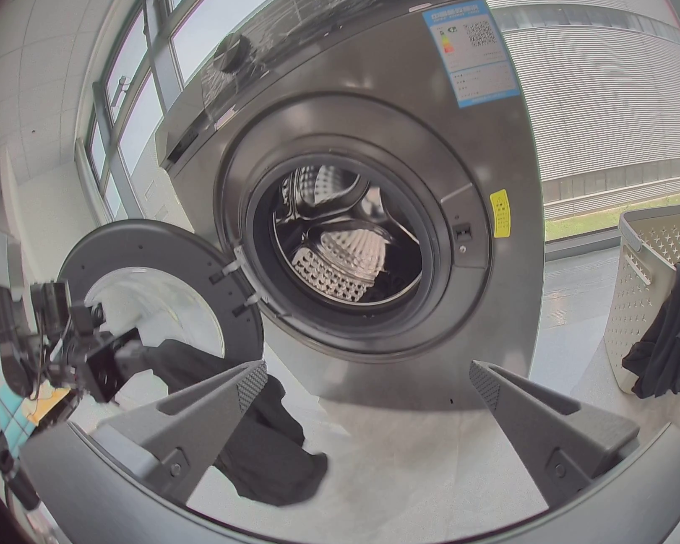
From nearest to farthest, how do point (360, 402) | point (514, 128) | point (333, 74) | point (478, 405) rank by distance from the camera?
point (514, 128) → point (333, 74) → point (478, 405) → point (360, 402)

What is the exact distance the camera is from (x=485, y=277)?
24.3 centimetres

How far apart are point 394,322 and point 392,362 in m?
0.10

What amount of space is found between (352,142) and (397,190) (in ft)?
0.25

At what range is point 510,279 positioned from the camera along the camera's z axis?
0.23m

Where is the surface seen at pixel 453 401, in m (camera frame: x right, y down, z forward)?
(0.246, 0.298, 0.414)

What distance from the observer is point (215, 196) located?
0.35 m

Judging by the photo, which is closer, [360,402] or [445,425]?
[445,425]

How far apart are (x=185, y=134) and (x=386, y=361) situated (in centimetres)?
54.9

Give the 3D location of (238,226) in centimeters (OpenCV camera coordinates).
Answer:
(-18.5, -8.0, 37.3)

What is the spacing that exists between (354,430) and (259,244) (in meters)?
0.52

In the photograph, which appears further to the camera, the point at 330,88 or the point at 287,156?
the point at 287,156

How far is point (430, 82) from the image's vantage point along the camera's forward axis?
15.3cm

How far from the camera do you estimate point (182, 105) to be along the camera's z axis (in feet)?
0.87

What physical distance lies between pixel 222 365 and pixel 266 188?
338 millimetres

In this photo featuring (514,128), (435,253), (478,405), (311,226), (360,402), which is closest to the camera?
(514,128)

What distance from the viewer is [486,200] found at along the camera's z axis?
19.4cm

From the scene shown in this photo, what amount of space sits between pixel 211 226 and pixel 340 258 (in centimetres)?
38.5

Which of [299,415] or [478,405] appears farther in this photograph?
[299,415]

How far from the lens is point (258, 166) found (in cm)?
28.9

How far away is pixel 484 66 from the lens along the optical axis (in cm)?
12.3

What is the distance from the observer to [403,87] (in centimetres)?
16.5

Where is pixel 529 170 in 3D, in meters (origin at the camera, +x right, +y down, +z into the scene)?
(0.191, -0.102, 0.158)
